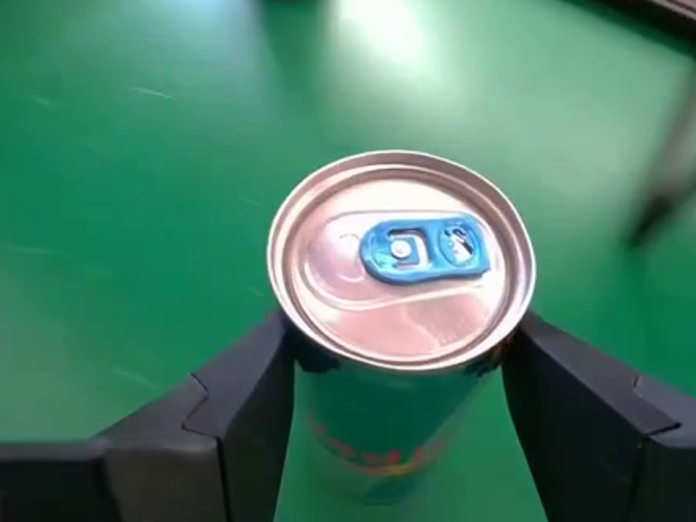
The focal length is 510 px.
The z-distance from the camera to the surface at 655,29 is 0.371 metres.
As far as I can tell, the surface at 497,167 is 0.292 metres from the camera.
Taking depth into account, the surface at 655,29 and the surface at 643,185 are 0.161 metres apart.
The surface at 196,393 appears at a camera distance of 0.070 metres.
As for the surface at 543,155 and the surface at 239,327, the farther away is the surface at 543,155.
